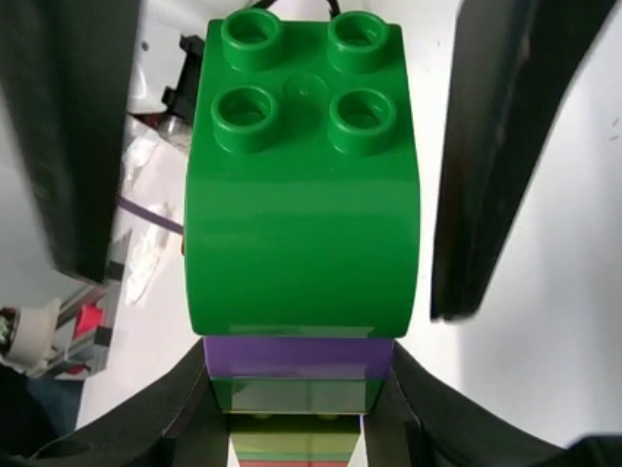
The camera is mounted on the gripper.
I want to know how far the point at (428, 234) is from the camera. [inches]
Around 15.5 in.

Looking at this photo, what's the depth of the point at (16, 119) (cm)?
Estimated at 8.2 cm.

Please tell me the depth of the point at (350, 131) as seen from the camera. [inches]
It's about 3.0 in away.

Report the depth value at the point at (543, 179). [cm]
Approximately 33.5 cm.

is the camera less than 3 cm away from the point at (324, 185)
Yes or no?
No.

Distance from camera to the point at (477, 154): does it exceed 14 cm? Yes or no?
No.

